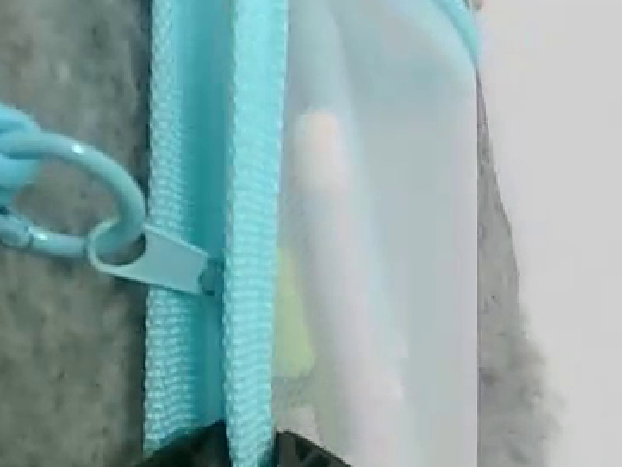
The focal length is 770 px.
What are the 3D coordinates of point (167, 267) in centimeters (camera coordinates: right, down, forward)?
(-2.3, 0.6, 12.6)

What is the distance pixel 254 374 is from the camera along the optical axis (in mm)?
131

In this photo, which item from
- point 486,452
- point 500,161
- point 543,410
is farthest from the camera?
point 543,410

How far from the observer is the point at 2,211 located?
0.111 meters

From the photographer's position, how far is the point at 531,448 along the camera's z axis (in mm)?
359

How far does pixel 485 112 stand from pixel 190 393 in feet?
0.746

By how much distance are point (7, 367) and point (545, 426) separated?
0.317 meters

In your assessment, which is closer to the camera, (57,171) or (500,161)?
(57,171)

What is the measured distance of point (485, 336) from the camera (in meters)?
0.307

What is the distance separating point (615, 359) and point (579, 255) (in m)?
0.054

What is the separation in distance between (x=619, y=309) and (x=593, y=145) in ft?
0.246

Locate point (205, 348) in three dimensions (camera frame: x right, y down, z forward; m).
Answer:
(-0.019, 0.020, 0.136)

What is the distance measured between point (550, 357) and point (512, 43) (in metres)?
0.144

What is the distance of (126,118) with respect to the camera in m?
0.136

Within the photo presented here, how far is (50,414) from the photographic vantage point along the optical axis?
0.385ft

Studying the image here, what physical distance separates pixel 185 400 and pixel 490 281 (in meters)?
0.210

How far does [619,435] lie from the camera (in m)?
0.363

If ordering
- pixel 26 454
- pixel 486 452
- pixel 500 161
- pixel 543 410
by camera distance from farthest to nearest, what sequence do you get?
pixel 543 410
pixel 500 161
pixel 486 452
pixel 26 454

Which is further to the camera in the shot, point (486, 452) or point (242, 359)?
point (486, 452)

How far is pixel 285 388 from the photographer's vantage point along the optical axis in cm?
16.7

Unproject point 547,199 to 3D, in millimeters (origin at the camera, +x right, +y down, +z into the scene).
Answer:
(100, -14, 333)

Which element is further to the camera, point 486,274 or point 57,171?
point 486,274

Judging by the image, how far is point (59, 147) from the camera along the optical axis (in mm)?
105
